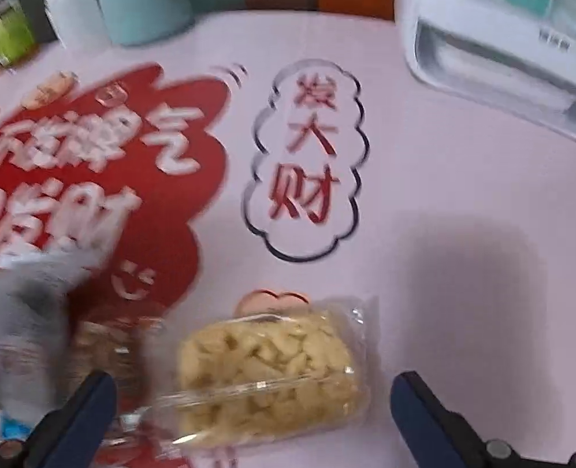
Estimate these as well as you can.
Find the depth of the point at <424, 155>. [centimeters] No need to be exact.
25 centimeters
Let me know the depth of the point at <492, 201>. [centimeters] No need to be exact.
23 centimeters
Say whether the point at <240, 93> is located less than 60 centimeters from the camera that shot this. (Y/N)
Y
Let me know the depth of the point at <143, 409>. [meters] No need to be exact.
0.16 meters
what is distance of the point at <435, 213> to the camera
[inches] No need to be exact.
9 inches
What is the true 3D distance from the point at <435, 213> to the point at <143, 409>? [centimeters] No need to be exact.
22 centimeters
